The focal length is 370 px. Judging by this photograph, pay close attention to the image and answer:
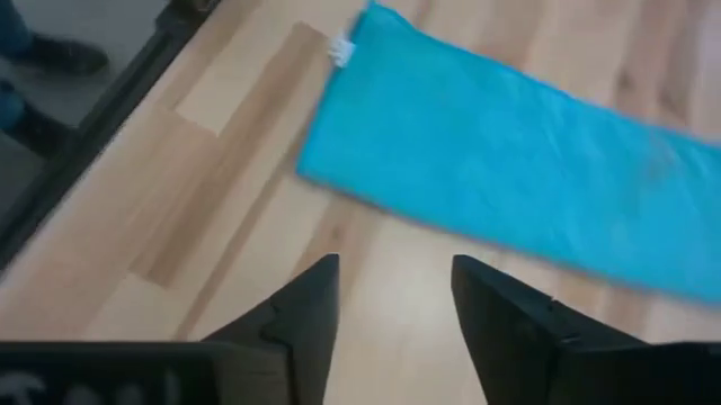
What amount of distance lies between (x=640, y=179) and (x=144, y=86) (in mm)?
395

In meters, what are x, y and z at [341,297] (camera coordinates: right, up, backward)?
(-0.012, -0.061, -0.237)

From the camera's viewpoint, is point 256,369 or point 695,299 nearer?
point 256,369

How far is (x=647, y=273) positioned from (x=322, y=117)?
0.926ft

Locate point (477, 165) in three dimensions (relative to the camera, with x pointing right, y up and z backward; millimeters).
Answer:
(89, 29, -279)

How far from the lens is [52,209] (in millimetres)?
214

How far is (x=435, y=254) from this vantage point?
258 millimetres

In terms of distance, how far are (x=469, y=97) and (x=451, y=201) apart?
3.54 inches

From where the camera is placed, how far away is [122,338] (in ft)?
0.674

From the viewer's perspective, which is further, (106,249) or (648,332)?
(648,332)

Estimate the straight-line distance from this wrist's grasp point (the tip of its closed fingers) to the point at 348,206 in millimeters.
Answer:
147

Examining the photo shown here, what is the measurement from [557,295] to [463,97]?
0.167 metres

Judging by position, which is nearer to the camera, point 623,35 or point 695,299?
point 695,299

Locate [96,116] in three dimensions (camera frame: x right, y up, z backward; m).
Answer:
(-0.168, 0.056, -0.231)

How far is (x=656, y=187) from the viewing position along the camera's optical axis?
0.312 m

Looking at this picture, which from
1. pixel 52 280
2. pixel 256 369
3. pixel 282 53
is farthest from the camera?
pixel 282 53

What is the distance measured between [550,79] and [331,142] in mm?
208

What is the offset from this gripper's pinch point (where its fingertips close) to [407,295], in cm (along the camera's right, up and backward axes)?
(2.1, -4.3, -13.7)

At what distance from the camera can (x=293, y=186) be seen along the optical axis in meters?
0.249

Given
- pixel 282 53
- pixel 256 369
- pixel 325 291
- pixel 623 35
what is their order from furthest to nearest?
pixel 623 35 > pixel 282 53 > pixel 325 291 > pixel 256 369

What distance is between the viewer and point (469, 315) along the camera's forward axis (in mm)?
93

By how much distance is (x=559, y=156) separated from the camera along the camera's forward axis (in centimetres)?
29.8

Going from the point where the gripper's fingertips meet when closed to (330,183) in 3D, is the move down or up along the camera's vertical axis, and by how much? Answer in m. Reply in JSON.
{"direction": "up", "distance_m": 0.032}

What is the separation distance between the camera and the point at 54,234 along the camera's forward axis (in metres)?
0.212

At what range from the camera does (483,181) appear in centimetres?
27.7

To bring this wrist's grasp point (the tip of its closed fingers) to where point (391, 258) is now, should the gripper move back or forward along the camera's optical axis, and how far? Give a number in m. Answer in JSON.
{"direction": "forward", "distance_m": 0.141}

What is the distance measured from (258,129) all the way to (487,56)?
20.2 cm
